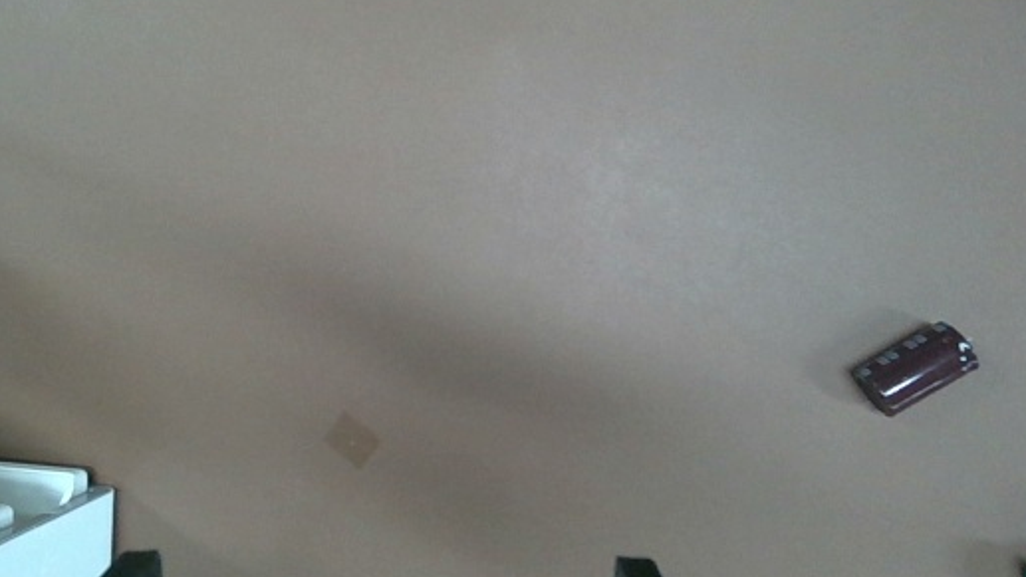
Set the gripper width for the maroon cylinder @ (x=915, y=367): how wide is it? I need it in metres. 0.032 m.
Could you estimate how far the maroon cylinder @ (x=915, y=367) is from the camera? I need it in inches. 15.6 in.
